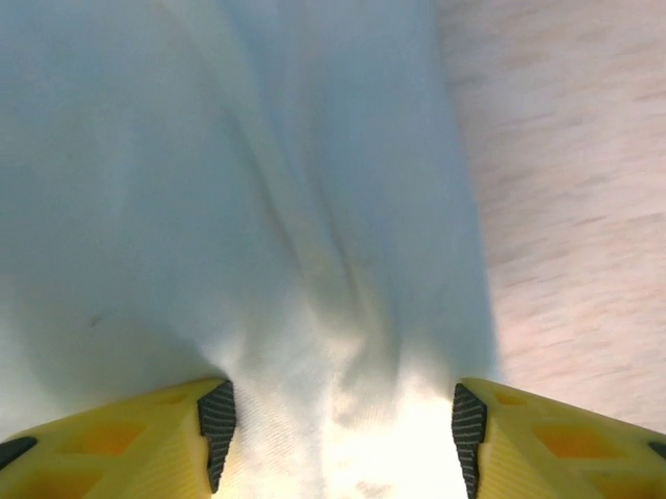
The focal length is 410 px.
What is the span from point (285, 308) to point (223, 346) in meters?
0.01

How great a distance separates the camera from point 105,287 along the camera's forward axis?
7.6 cm

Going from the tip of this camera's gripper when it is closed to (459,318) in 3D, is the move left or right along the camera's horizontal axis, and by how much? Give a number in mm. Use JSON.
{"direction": "right", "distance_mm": 32}

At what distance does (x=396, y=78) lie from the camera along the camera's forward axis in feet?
0.28

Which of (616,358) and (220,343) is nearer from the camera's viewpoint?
(220,343)

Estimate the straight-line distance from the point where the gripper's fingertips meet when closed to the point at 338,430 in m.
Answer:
0.01

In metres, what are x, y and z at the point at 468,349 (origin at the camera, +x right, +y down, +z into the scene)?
(0.037, 0.028, 0.110)

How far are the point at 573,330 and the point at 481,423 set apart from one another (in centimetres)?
6.8

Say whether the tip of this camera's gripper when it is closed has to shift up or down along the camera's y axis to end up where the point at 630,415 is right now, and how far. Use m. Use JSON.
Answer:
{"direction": "down", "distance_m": 0.028}

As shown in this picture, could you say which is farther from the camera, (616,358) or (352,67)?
(616,358)

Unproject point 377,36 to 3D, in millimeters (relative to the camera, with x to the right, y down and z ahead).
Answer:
(9, -44, 83)

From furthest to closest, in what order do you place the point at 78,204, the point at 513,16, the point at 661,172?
the point at 661,172
the point at 513,16
the point at 78,204

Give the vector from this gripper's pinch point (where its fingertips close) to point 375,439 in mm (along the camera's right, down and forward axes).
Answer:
(10, 15, 11)

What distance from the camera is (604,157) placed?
112 millimetres

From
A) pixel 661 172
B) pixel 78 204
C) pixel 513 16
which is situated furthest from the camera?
pixel 661 172

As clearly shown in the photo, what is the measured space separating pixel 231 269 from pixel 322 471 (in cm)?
6.1

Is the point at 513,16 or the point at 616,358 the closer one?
the point at 513,16

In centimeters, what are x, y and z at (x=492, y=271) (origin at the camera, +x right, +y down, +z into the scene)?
(4.3, 0.6, 11.0)

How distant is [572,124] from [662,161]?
0.04 meters

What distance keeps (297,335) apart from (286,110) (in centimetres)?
4.8

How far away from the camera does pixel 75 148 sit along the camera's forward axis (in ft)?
0.23

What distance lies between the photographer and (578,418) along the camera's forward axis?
2.72 inches

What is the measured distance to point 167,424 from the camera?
68mm

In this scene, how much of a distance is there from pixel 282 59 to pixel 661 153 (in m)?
0.12

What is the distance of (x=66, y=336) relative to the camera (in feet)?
0.25

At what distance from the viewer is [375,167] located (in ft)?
0.29

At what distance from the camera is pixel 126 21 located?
0.07 meters
